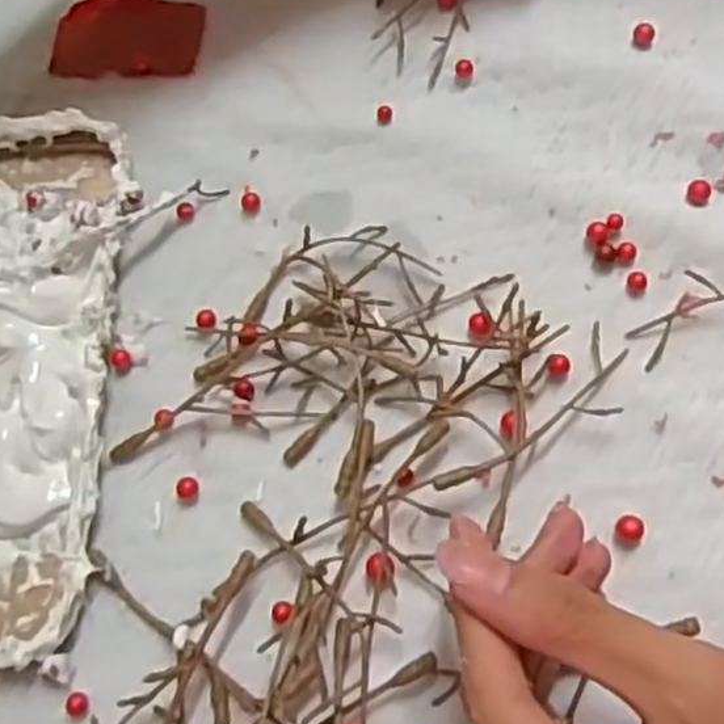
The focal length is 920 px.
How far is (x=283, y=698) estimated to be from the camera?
10.86 inches

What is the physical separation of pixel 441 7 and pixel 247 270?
0.137 m

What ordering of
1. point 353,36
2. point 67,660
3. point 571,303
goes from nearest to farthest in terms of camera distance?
point 67,660 < point 571,303 < point 353,36

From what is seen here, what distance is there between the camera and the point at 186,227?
0.343m

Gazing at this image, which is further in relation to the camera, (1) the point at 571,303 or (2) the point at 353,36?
(2) the point at 353,36

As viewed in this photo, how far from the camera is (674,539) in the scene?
293 millimetres

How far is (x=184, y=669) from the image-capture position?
0.903 feet

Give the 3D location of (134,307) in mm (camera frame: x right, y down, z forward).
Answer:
(-82, -20, 333)

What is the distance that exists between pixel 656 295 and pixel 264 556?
0.158m

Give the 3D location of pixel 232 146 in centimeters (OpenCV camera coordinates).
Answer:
(-5.0, -8.4, 35.2)

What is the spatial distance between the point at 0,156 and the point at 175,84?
0.239 ft

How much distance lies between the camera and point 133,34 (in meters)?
0.369

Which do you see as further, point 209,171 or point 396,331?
point 209,171

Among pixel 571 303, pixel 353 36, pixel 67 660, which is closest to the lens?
pixel 67 660

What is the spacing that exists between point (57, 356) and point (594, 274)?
0.189m

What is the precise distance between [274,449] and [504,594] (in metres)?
0.105

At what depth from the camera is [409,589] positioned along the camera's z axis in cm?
29.5

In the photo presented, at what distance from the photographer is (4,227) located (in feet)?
1.111

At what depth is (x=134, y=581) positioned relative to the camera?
11.92 inches

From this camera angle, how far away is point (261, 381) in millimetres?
320

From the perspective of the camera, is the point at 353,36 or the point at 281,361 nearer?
the point at 281,361

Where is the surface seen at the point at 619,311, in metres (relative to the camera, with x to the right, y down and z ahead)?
(0.090, -0.018, 0.321)
